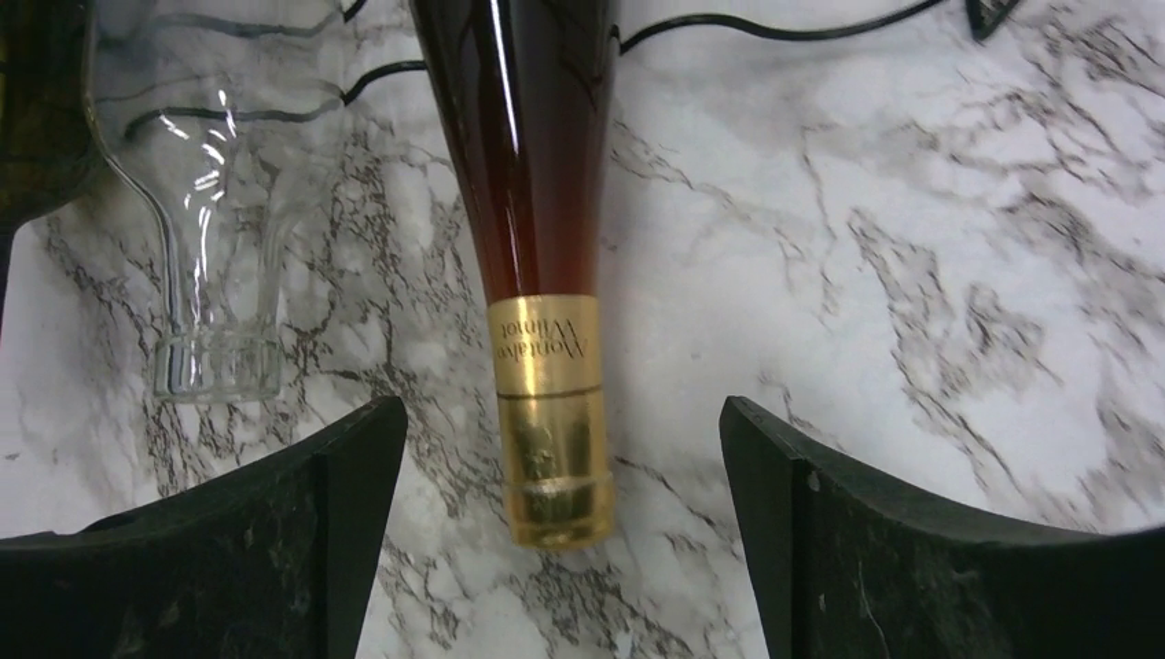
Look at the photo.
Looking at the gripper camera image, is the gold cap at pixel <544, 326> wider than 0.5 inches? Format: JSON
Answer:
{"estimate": true}
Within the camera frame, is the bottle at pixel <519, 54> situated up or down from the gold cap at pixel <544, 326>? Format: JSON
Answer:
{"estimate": "up"}
